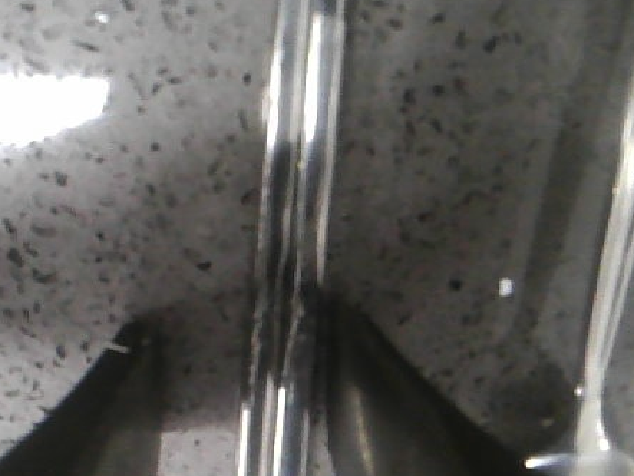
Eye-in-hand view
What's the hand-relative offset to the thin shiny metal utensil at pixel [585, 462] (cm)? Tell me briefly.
About 6.1 cm right, 2.3 cm down and 0.6 cm forward.
